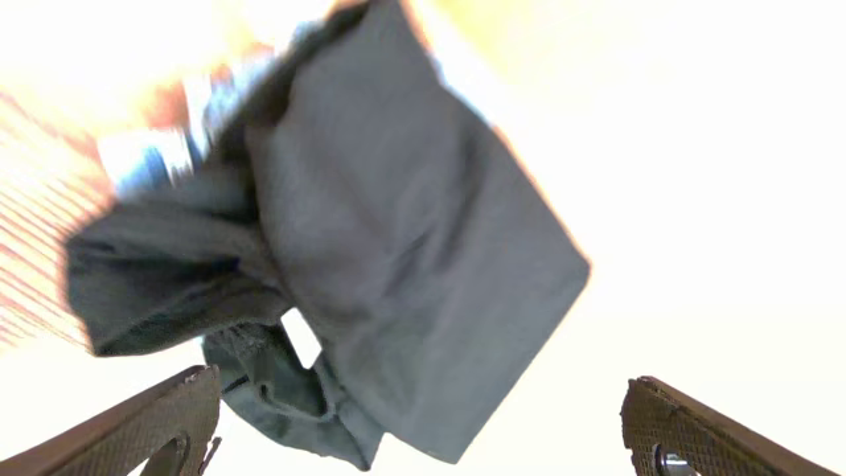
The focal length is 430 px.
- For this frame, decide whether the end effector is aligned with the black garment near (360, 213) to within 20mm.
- nope
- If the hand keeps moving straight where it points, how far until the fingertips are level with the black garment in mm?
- approx. 116mm
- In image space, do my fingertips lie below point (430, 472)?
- nope
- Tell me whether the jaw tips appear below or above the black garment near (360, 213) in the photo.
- below
